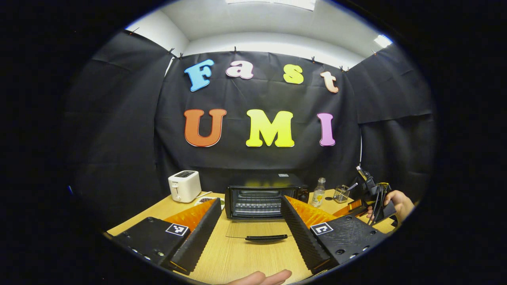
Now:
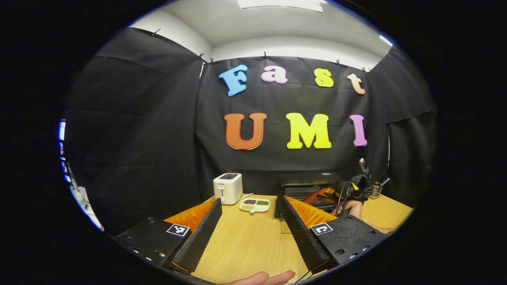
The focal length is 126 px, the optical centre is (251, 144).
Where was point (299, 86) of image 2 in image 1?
[265, 82]
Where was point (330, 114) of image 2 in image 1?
[295, 112]
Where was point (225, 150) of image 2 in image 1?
[184, 147]
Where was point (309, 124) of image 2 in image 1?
[271, 121]
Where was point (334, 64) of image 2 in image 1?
[309, 61]
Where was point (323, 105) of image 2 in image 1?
[289, 103]
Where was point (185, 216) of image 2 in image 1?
on the gripper
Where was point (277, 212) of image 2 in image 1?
[228, 213]
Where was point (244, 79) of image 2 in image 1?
[209, 74]
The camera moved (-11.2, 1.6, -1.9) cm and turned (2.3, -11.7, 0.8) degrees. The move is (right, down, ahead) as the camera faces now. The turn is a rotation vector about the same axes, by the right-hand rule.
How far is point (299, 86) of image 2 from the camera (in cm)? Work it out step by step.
Match in image 1: (265, 82)
Lens distortion: too large to triangulate
Depth ~ 85.9 cm
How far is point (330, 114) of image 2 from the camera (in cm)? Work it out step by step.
Match in image 1: (295, 112)
Lens distortion: too large to triangulate
Depth ~ 79.5 cm
